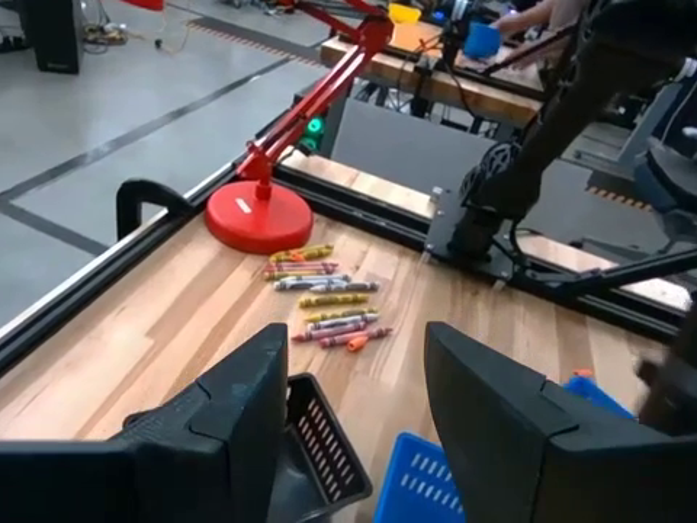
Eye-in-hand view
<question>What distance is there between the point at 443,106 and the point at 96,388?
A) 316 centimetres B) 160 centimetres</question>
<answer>B</answer>
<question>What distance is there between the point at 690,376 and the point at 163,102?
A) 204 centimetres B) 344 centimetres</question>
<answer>B</answer>
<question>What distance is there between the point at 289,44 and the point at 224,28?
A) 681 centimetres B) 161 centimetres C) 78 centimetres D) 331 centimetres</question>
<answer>C</answer>
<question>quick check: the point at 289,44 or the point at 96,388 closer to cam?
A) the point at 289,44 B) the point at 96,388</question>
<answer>B</answer>
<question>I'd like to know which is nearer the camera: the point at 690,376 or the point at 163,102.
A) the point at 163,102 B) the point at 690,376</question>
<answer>B</answer>
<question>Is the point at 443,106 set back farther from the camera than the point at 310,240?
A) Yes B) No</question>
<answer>A</answer>
